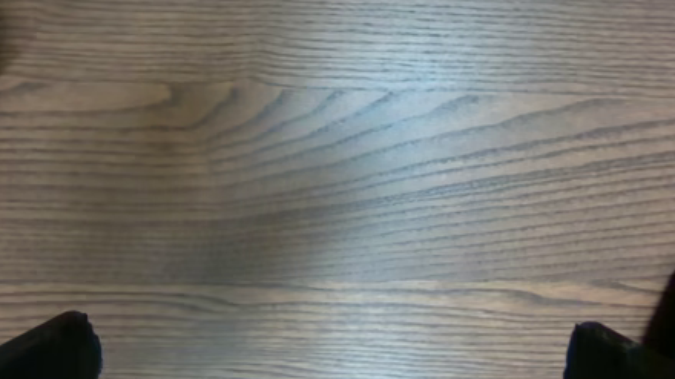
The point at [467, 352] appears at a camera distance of 0.33 m.
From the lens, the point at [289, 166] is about 0.30 m away.
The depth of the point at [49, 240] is 0.30 m.
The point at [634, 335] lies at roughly 0.34 m from the camera.
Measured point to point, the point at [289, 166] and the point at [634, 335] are 0.26 m apart.
